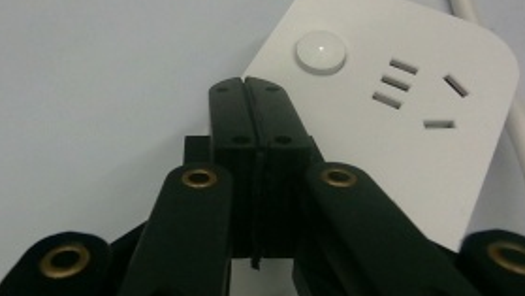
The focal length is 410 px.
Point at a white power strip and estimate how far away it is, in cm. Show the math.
Pixel: (399, 127)
Endpoints: (289, 10), (491, 157)
Apparent size = sqrt((491 - 289)^2 + (157 - 10)^2) = 250 px
Actual size: about 7.1 cm
Distance = focal length * actual size / apparent size = 410 * 7.1 / 250 = 11.6 cm
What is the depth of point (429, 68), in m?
0.117
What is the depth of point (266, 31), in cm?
16.9
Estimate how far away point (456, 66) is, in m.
0.116
